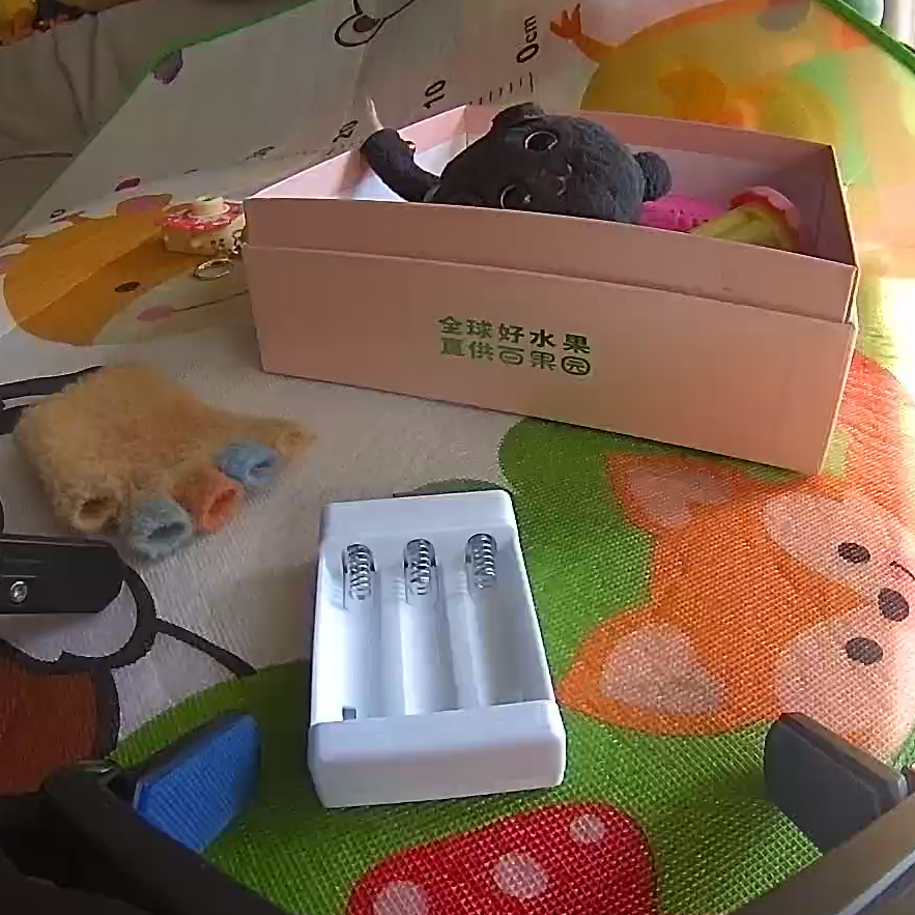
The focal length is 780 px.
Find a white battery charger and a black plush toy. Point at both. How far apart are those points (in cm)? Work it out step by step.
White battery charger: at (433, 646), depth ≈ 16.7 cm
Black plush toy: at (542, 164), depth ≈ 21.5 cm
Difference across the image ≈ 13.9 cm
Depth difference = 21.5 - 16.7 = 4.8 cm
Total distance = √(difference across the image² + depth difference²) = √(13.9² + 4.8²) = 14.7 cm
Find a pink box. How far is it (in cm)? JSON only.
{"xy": [552, 335], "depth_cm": 22.5}
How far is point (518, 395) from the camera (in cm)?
24.3
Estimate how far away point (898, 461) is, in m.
0.232
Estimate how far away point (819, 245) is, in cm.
27.5
